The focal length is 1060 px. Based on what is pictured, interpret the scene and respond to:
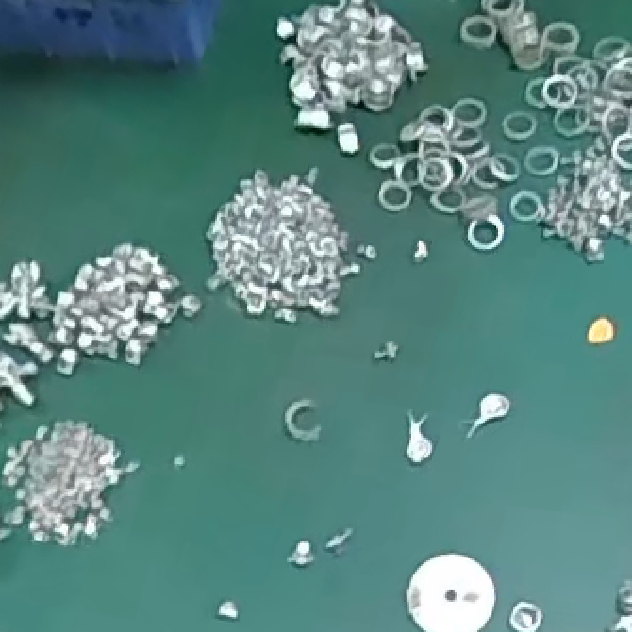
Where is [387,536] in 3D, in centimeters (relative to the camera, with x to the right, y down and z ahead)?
(3.8, 11.5, 55.3)

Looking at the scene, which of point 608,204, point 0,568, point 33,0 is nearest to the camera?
point 0,568

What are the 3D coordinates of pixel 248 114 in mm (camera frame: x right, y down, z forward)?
(-46, -138, 733)

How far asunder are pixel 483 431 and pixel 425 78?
0.892ft

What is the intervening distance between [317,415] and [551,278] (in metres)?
0.166

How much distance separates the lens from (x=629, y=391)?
23.13 inches

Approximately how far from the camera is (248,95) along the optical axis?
2.432 feet

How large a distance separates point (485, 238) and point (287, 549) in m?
0.228

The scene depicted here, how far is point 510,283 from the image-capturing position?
2.078 ft

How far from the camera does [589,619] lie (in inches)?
20.44

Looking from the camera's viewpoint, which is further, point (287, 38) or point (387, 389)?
point (287, 38)

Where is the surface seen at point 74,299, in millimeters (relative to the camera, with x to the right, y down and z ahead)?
(-144, -10, 653)

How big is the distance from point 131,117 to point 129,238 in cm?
11.1

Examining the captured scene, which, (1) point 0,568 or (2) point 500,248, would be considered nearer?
(1) point 0,568

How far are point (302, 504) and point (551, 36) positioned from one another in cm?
37.7

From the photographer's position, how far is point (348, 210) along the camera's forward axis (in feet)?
2.200

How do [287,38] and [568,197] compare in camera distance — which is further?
[287,38]

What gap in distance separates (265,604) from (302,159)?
11.57 inches

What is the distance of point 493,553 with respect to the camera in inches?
21.32

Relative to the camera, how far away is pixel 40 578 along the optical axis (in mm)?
566

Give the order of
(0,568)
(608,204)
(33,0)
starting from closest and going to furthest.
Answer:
(0,568), (608,204), (33,0)

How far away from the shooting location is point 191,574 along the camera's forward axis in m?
0.558

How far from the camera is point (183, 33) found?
0.752 metres
